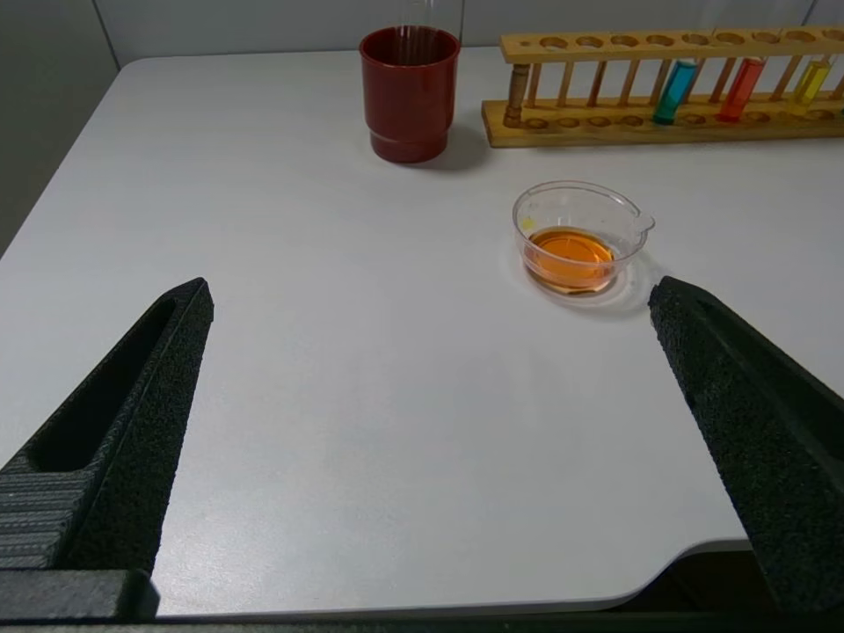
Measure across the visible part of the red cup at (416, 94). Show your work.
Actual size ~ 7.4 cm
Opposite edges: (364, 94), (454, 94)
Size in the image = 454 - 364 = 90 px
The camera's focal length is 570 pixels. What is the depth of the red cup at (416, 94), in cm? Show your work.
Distance from the camera = focal length * actual size / size in the image = 570 * 7.4 / 90 = 46.9 cm
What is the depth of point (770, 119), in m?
0.505
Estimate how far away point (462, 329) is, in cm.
36.6
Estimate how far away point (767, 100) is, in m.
0.521
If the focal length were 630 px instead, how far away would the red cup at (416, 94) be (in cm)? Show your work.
Distance from the camera = focal length * actual size / size in the image = 630 * 7.4 / 90 = 51.8 cm
